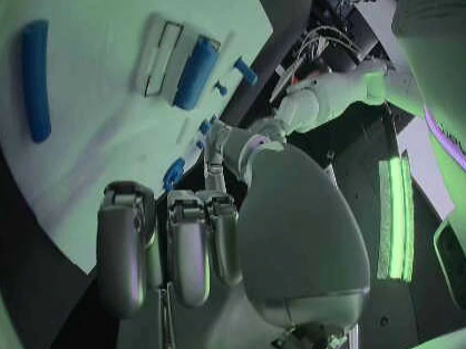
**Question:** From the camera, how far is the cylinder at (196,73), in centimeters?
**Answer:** Its depth is about 12.7 cm.

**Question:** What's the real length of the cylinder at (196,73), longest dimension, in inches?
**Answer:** Somewhere around 2.5 in.

